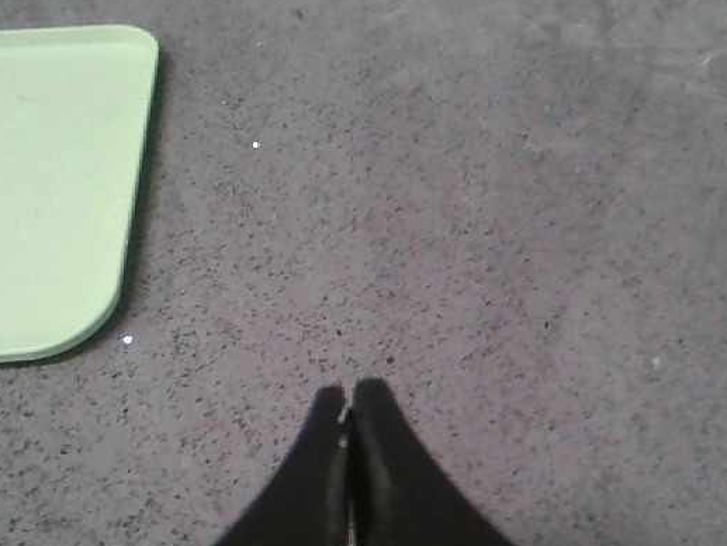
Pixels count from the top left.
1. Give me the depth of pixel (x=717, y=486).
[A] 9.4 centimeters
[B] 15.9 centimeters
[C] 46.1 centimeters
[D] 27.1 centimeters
D
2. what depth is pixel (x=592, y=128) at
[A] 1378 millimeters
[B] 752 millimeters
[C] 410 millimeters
C
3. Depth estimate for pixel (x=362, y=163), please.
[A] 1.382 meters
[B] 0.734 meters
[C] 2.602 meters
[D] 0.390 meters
D
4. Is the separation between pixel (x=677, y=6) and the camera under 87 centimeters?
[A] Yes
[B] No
A
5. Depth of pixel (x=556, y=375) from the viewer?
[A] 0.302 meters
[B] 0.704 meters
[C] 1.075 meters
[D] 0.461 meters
A
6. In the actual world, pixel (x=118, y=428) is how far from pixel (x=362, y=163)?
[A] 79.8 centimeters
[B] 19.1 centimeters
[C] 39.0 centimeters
B
